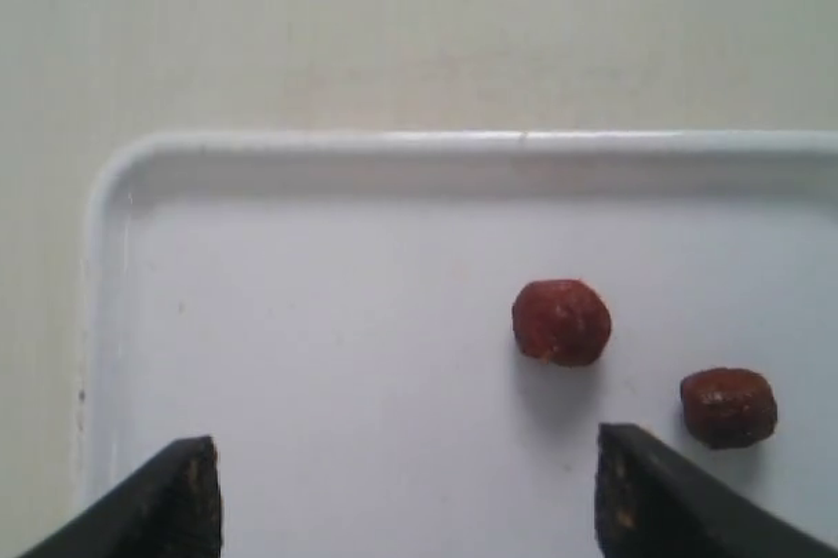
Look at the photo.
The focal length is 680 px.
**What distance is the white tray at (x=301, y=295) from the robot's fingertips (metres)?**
roughly 0.117 metres

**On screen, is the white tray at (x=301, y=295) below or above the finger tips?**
above

